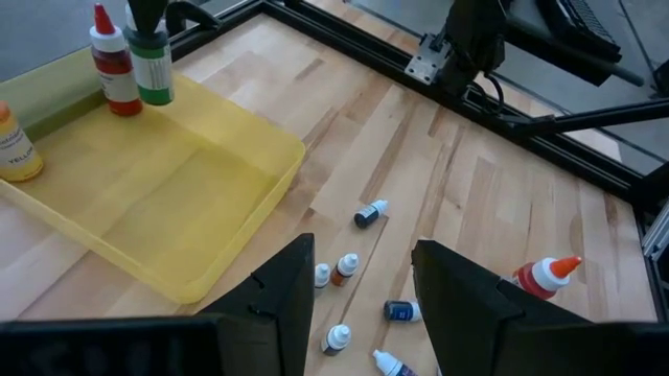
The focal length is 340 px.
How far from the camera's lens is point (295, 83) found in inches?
20.24

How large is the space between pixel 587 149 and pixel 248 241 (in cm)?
59.8

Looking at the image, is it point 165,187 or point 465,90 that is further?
point 465,90

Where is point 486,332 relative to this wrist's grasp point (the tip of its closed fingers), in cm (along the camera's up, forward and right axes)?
(-0.8, -4.5, 1.9)

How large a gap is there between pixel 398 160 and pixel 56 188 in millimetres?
387

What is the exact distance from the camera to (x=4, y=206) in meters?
0.30

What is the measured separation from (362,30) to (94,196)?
0.52 m

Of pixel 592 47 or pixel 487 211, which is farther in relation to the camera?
pixel 592 47

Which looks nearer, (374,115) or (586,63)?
(374,115)

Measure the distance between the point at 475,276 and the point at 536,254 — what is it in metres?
0.43

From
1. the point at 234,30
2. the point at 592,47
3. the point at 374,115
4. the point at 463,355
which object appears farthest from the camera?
the point at 592,47

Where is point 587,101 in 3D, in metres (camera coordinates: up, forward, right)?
(0.694, 2.595, 1.942)

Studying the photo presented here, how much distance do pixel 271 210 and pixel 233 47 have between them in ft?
1.02

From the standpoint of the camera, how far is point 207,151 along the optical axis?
0.39 metres

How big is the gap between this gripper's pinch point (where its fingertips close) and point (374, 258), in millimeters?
266

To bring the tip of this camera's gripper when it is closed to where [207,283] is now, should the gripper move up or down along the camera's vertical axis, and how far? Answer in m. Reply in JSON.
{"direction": "down", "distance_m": 0.058}

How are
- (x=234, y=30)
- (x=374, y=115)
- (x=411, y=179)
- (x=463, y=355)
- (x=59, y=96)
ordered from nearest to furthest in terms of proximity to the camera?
(x=463, y=355) < (x=59, y=96) < (x=411, y=179) < (x=374, y=115) < (x=234, y=30)

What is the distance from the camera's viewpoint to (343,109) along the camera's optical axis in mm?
506

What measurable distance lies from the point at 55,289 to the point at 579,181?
0.70m

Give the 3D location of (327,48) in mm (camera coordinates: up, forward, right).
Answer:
(251, 594, -17)

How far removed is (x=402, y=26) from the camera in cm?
267.6

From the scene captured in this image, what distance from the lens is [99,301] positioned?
10.81 inches

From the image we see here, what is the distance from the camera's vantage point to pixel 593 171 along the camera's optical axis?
1.839 ft

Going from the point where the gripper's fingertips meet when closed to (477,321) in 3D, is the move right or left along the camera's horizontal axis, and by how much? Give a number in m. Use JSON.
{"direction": "right", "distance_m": 0.018}

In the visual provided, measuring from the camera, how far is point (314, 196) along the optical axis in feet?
1.30

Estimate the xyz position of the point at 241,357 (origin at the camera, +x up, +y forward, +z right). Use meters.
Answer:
(-0.020, 0.041, -0.012)

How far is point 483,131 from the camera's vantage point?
0.57m
